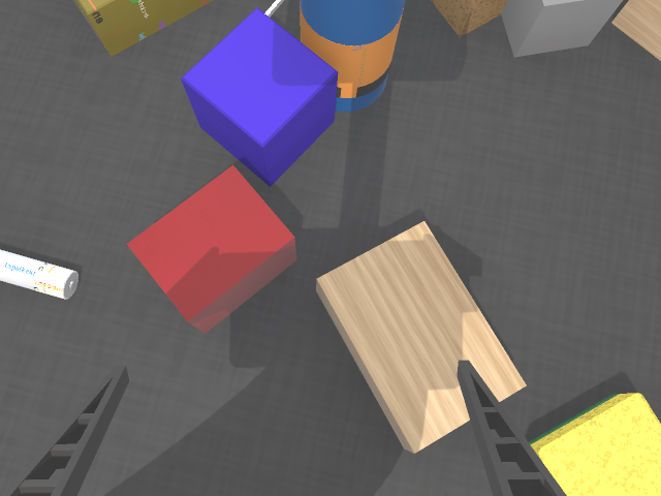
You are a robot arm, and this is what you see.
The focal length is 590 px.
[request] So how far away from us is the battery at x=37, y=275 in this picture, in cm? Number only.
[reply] 27.9
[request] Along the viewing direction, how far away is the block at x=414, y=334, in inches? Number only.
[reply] 10.3
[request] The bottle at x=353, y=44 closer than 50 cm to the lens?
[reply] yes
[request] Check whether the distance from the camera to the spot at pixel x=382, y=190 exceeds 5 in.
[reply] yes
